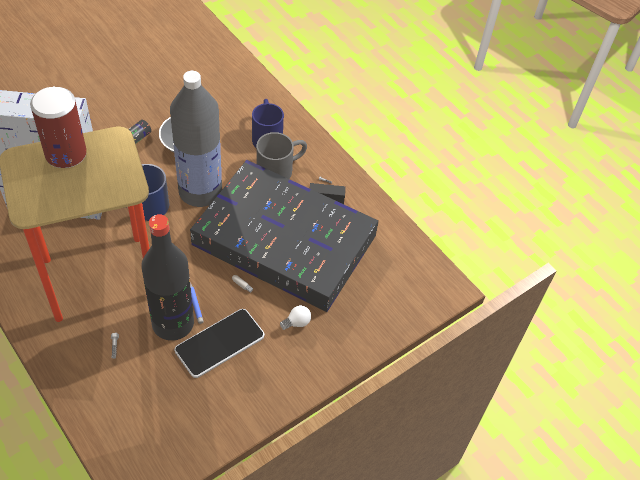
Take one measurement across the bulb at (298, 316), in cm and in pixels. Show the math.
Actual span ≈ 4.9 cm
Edges: (288, 327), (307, 308)
Span in the image = √((307 - 288)² + (327 - 308)²) = 27 px
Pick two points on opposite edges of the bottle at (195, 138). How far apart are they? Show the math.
Actual span ≈ 8.4 cm
Edges: (173, 140), (219, 137)
Span in the image = √((219 - 173)² + (140 - 137)²) = 46 px
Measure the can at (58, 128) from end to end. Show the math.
Actual span ≈ 13.3 cm
Edges: (48, 87), (68, 167)
Span in the image = √((68 - 48)² + (167 - 87)²) = 82 px
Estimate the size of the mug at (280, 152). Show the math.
Actual span ≈ 8.7 cm
Edges: (257, 141), (296, 159)
Span in the image = √((296 - 257)² + (159 - 141)²) = 43 px
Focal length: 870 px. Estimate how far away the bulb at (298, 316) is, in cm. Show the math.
Depth = focal length × actual span / span in the image = 870 × 4.9 / 27 = 157.9 cm
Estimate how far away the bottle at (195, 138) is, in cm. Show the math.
Depth = focal length × actual span / span in the image = 870 × 8.4 / 46 = 158.9 cm
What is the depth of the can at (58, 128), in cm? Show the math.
Depth = focal length × actual span / span in the image = 870 × 13.3 / 82 = 141.1 cm
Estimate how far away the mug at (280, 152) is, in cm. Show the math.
Depth = focal length × actual span / span in the image = 870 × 8.7 / 43 = 176.0 cm
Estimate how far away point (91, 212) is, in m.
1.342
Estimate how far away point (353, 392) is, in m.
1.298
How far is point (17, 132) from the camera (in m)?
1.513
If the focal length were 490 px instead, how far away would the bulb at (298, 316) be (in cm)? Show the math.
Depth = focal length × actual span / span in the image = 490 × 4.9 / 27 = 88.9 cm
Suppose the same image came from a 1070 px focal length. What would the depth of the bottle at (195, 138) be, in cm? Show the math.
Depth = focal length × actual span / span in the image = 1070 × 8.4 / 46 = 195.4 cm
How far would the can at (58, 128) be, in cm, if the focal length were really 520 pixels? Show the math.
Depth = focal length × actual span / span in the image = 520 × 13.3 / 82 = 84.3 cm
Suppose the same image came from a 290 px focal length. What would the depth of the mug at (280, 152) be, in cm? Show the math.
Depth = focal length × actual span / span in the image = 290 × 8.7 / 43 = 58.7 cm
